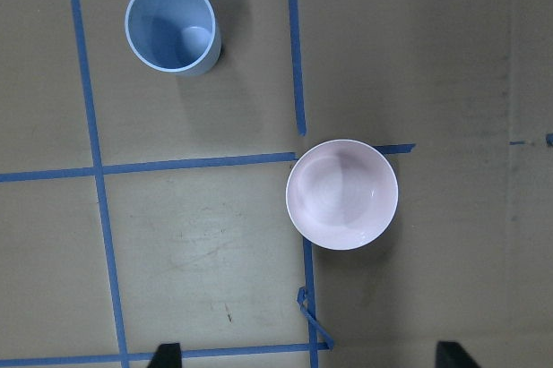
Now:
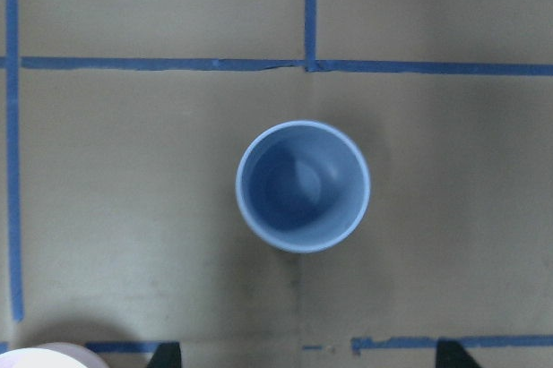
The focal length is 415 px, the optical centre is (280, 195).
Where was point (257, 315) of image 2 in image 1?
[476, 120]
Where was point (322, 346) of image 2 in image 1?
[524, 141]
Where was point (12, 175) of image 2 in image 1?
[292, 22]
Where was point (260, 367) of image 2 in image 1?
[478, 159]
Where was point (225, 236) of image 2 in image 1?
[452, 60]
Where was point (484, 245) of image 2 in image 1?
out of view
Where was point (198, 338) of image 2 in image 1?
[432, 139]
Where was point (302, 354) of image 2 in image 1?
[509, 147]
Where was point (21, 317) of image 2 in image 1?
[304, 130]
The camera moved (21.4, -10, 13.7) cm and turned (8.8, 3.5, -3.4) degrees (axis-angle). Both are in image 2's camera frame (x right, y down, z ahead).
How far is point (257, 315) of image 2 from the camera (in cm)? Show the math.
Match in image 1: (476, 120)
Lens distortion: small
Without the rotation = (476, 120) rotated by (-8.8, -3.5, 3.4) degrees = (445, 196)
Parallax in x = 445 - 257 = 188 px
Pixels from centre = 445 - 280 = 165 px
Depth = (focal length × move right - pixels from centre × move ahead) / parallax = (415 × 21.4 - 165 × 13.7) / 188 = (8881 - 2260.5) / 188 = 6620.5 / 188 = 35.2 cm
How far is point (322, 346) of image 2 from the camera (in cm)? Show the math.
Match in image 1: (524, 141)
Lens distortion: small
Without the rotation = (524, 141) rotated by (-8.8, -3.5, 3.4) degrees = (491, 219)
Parallax in x = 491 - 322 = 169 px
Pixels from centre = 491 - 280 = 211 px
Depth = (focal length × move right - pixels from centre × move ahead) / parallax = (415 × 21.4 - 211 × 13.7) / 169 = (8881 - 2890.7) / 169 = 5990.3 / 169 = 35.4 cm
